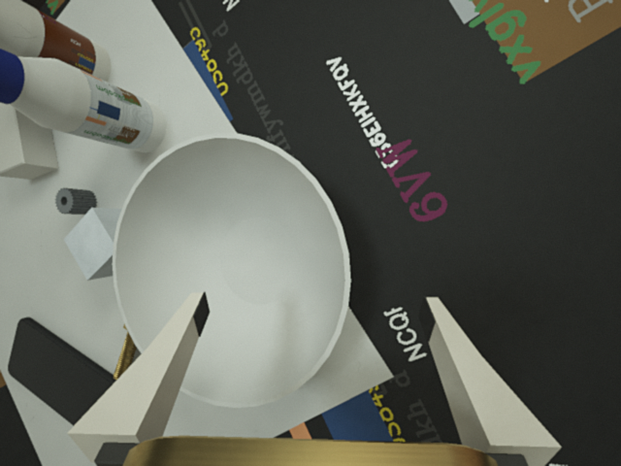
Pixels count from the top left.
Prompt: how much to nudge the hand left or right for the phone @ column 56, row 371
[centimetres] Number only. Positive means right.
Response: -26.5

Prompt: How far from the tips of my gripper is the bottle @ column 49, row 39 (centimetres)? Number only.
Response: 29.4

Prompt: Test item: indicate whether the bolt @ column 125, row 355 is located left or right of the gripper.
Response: left

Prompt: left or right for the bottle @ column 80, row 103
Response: left

